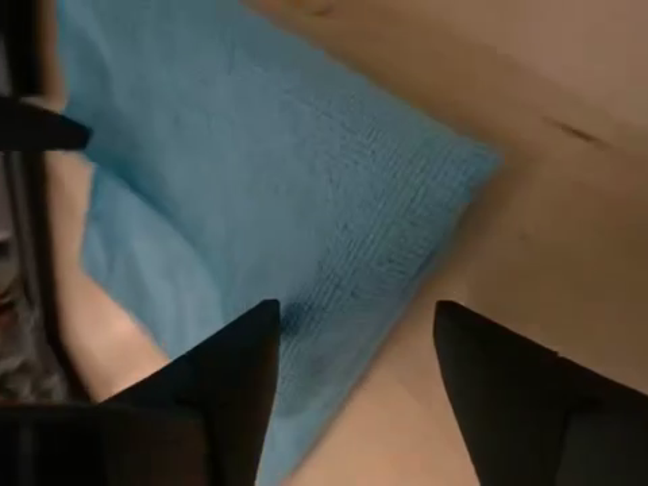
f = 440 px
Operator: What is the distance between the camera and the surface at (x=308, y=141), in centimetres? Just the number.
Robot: 13.0
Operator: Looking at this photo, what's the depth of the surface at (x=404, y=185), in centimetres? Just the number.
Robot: 11.3
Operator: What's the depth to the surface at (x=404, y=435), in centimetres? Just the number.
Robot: 14.6
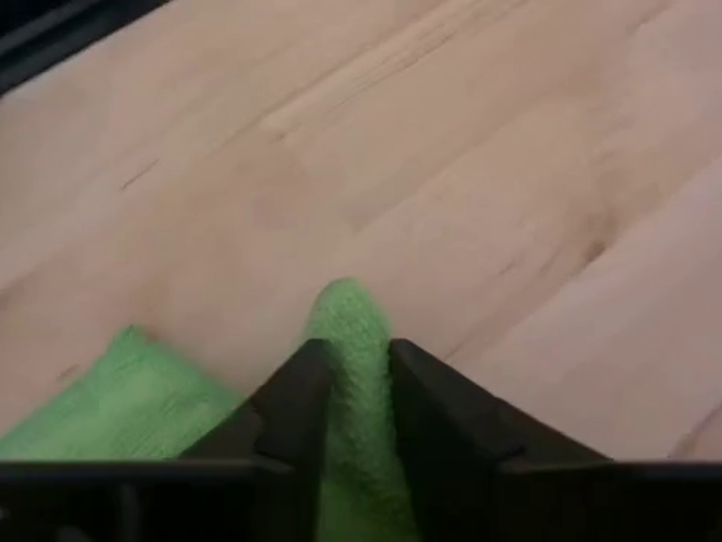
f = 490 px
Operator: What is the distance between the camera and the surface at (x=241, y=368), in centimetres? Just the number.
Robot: 12.4
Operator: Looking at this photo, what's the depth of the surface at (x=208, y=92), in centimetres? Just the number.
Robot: 15.0
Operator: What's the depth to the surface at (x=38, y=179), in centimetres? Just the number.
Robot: 13.6
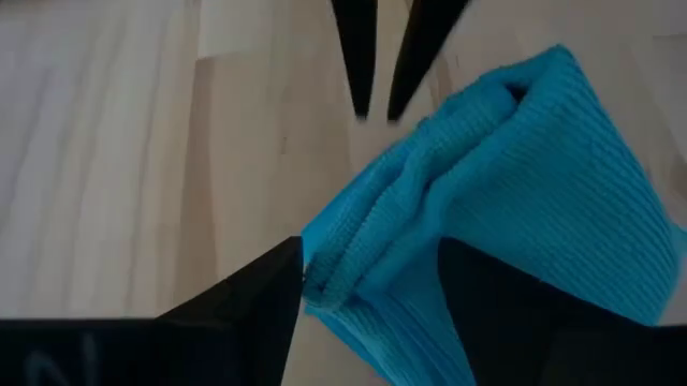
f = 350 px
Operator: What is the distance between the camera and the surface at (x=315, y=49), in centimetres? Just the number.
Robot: 20.3
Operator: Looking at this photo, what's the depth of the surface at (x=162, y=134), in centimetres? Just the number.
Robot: 20.3
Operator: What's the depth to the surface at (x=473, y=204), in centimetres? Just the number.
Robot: 10.2
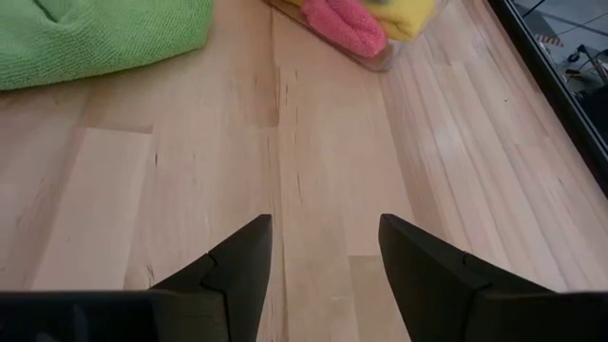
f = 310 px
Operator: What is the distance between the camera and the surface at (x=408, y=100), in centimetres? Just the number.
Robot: 32.6
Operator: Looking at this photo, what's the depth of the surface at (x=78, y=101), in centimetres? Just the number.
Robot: 21.2
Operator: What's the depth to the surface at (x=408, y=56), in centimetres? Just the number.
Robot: 36.6
